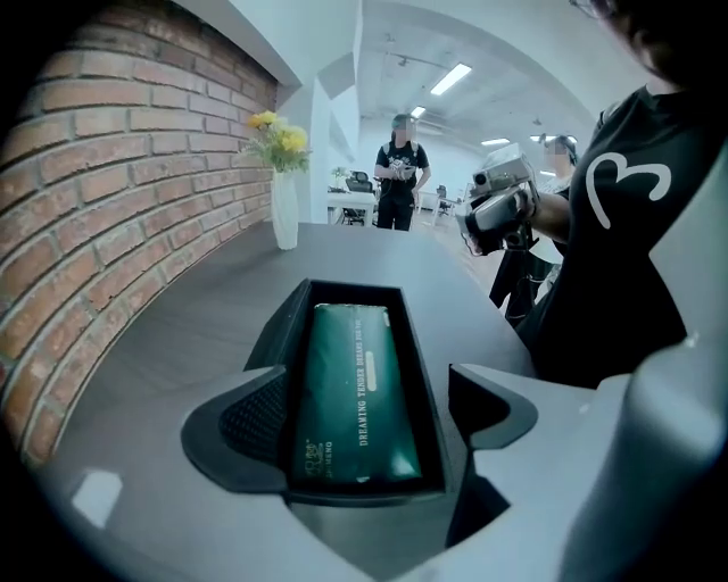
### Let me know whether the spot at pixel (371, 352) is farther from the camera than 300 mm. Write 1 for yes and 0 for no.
0

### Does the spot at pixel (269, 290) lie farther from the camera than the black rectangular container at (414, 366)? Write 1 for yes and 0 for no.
1

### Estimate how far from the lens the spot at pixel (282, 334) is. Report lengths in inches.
5.1

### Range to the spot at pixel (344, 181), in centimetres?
170.0

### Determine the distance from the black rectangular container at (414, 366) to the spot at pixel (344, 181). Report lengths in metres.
2.031

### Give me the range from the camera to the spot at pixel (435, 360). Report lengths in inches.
8.9

